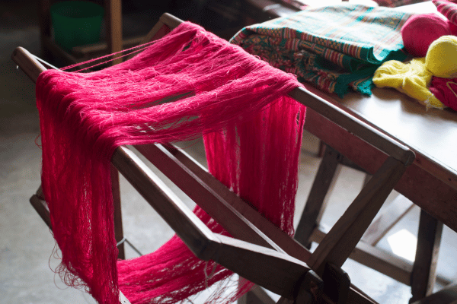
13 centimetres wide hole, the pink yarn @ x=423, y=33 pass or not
Yes
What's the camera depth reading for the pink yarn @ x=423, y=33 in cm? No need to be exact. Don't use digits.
One hundred twenty-seven centimetres
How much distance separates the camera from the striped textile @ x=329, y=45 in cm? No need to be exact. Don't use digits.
One hundred twenty-one centimetres
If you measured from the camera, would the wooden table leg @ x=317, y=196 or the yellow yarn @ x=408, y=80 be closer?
The yellow yarn
